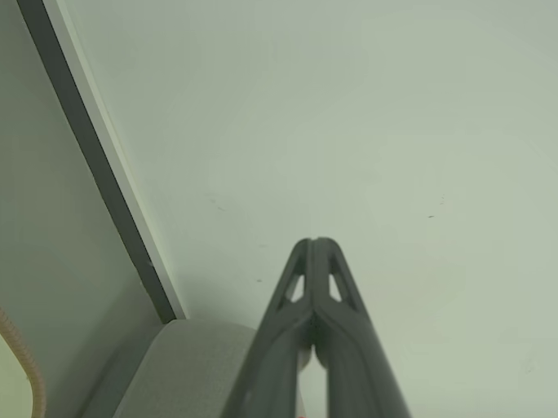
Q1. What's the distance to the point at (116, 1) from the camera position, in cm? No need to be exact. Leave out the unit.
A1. 56

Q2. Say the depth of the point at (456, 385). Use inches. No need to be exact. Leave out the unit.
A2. 28

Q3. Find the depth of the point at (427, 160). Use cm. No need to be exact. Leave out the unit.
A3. 52

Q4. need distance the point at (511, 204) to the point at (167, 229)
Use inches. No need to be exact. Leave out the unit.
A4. 22

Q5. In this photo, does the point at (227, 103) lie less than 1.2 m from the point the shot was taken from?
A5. Yes.

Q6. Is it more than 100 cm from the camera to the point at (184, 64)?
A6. No.

